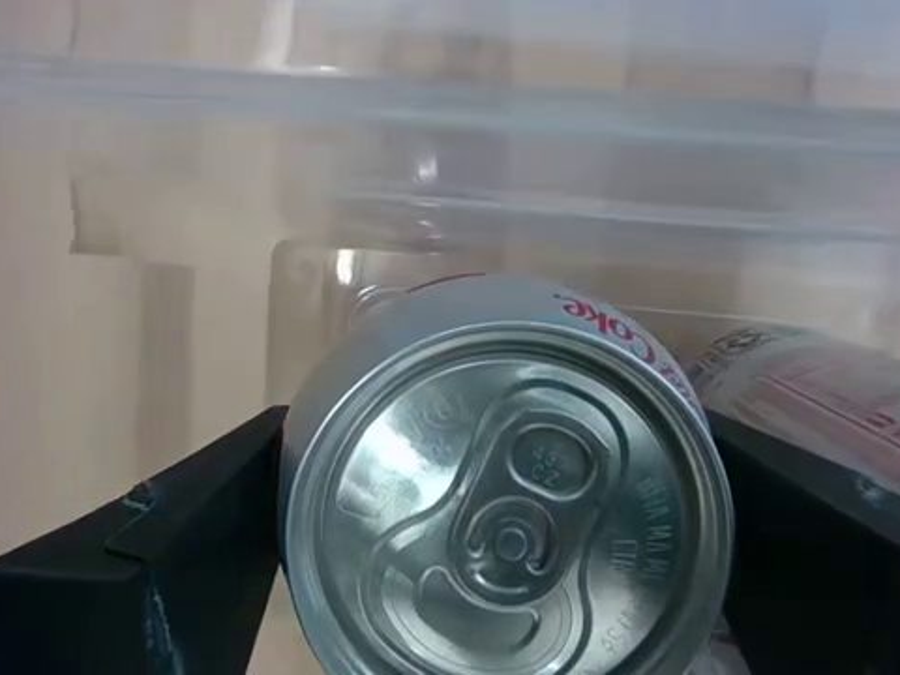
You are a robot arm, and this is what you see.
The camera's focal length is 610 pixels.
> The can @ <505, 509> is how far from the camera in millimeters? Just the number.
81
